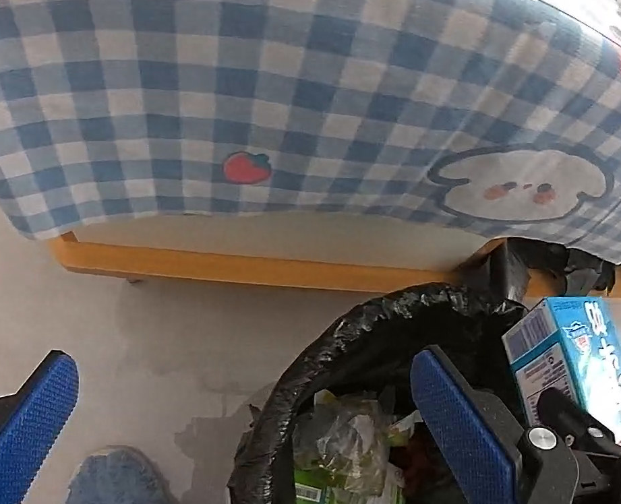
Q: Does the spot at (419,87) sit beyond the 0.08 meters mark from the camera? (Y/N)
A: Y
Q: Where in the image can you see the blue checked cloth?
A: (247,71)
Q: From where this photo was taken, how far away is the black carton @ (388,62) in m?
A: This image doesn't seem to have a black carton in it.
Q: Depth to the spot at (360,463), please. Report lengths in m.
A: 0.372 meters
